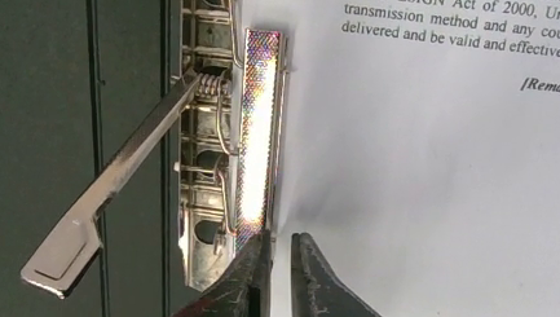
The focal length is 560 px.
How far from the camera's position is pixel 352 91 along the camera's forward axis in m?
0.147

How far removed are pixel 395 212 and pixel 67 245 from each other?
89mm

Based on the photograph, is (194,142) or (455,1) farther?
(194,142)

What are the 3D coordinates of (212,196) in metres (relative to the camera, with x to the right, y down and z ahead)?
(-0.019, 0.011, 0.161)

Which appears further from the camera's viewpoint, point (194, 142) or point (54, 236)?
point (194, 142)

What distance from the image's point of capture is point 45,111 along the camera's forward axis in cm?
16.2

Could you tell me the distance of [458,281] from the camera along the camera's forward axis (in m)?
0.161

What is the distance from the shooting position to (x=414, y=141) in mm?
149

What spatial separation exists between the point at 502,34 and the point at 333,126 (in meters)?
0.048

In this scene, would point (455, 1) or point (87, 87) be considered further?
point (87, 87)

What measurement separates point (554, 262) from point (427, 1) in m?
0.082

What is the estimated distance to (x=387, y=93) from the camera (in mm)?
146

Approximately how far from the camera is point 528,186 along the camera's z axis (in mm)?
149

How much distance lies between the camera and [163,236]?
0.170 meters

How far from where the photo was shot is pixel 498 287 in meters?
0.160

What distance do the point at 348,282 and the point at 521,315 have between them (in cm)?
5.2

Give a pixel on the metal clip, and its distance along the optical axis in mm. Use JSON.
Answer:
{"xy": [219, 111], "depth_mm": 153}

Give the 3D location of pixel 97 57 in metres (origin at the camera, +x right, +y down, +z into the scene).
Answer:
(-0.050, -0.028, 0.155)
